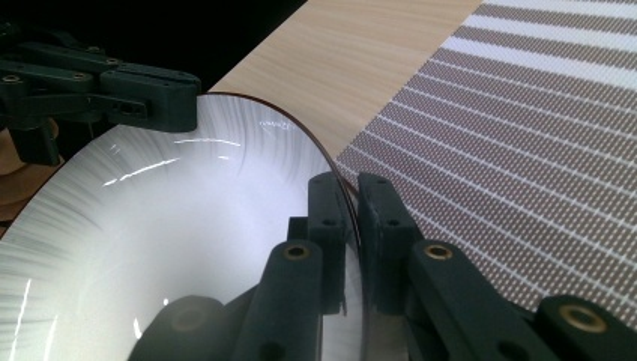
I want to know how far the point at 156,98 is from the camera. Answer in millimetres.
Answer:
136
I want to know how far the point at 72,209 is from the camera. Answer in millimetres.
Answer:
173
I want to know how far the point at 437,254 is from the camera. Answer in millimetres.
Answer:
71
